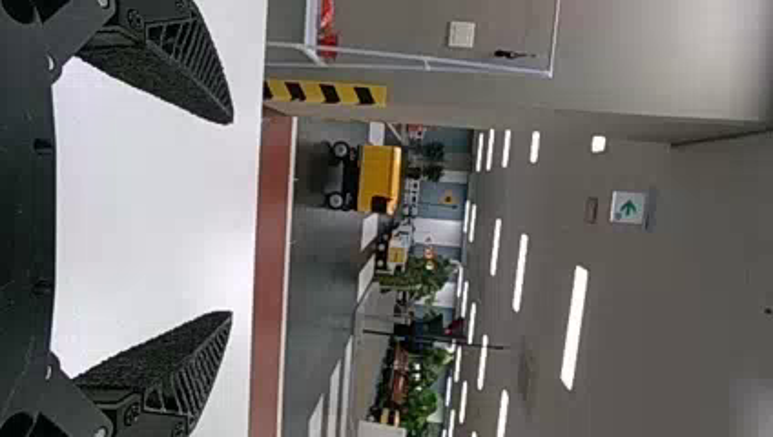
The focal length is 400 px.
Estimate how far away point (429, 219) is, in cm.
1080.1
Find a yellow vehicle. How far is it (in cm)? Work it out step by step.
Pixel: (369, 195)
Opposite edges: (362, 210), (367, 144)
Size in the image = √((367 - 362)² + (210 - 144)²) = 66 px
Real size ≈ 69.1 cm
Distance = focal length × real size / size in the image = 400 × 69.1 / 66 = 418.8 cm
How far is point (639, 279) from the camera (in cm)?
296.5
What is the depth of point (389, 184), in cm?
414.7
